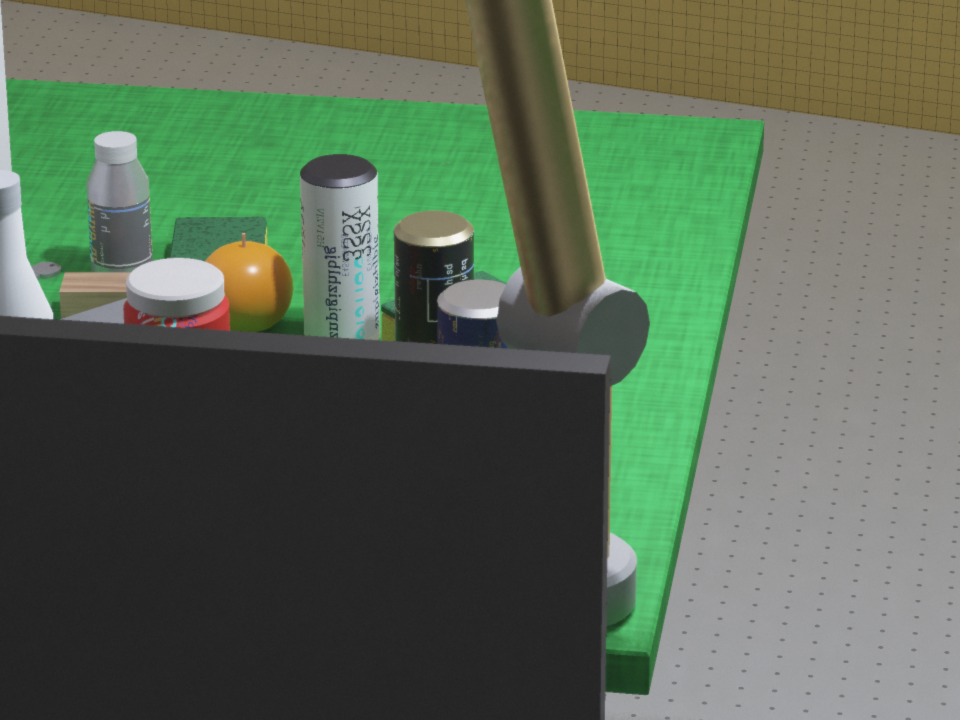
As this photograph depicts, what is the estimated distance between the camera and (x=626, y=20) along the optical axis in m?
5.34

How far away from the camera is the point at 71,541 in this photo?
1.70 metres

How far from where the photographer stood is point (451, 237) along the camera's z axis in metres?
2.29

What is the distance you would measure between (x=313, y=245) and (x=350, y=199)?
0.149 ft

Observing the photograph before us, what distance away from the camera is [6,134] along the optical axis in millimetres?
2431

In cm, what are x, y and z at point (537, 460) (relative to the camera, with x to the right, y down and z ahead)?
(2.7, 4.7, 164.2)

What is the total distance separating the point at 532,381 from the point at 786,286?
313.9cm

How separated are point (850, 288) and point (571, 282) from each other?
2.77 metres

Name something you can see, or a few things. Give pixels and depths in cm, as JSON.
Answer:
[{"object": "bottle", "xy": [118, 206], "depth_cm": 251.2}]

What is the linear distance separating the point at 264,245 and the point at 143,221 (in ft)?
0.37

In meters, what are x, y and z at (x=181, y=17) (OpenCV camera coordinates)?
(-0.482, -0.553, 5.636)

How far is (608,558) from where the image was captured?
2.11 metres

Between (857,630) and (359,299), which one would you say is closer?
(359,299)

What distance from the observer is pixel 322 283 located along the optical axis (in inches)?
94.92

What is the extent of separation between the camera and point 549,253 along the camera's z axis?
198.8cm

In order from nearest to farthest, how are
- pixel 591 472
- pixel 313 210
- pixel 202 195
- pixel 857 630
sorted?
1. pixel 591 472
2. pixel 313 210
3. pixel 202 195
4. pixel 857 630

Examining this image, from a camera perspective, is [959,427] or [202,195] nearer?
[202,195]

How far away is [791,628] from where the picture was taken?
154.18 inches
